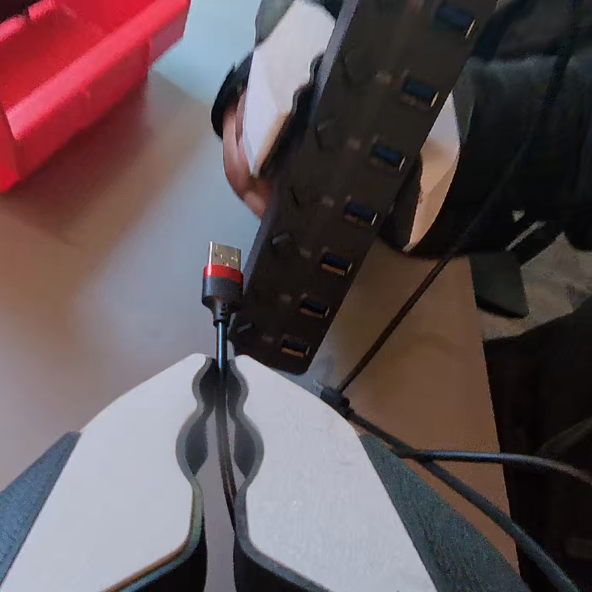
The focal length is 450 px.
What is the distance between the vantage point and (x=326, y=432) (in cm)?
9.4

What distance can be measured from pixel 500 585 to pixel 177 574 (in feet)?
0.157

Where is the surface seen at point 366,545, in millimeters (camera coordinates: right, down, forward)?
(11, 40, 68)

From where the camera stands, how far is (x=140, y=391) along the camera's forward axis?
0.332ft

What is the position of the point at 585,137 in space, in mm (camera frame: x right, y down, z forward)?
(222, -114, 439)

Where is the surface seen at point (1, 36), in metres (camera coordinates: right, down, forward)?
(-0.210, -0.178, 0.335)

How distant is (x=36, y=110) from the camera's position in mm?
242

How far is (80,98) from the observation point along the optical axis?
10.68 inches

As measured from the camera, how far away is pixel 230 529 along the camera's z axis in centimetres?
21.2

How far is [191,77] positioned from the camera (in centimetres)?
41.1

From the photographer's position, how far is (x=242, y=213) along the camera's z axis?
0.349 meters

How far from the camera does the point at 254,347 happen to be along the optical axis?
8.93 inches

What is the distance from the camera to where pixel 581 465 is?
11.95 inches
